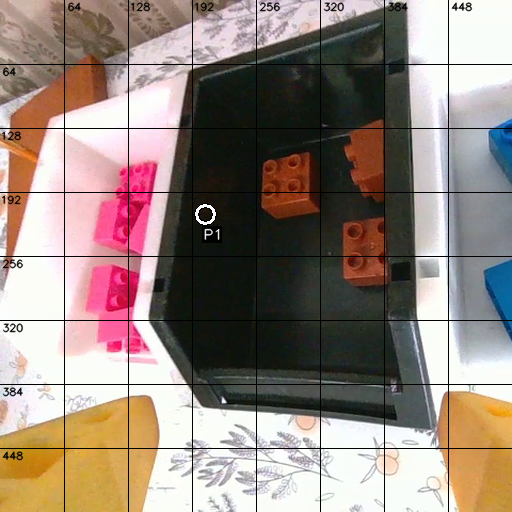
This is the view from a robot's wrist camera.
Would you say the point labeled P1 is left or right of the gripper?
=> Left.
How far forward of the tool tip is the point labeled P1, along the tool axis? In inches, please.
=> Around 5.5 inches.
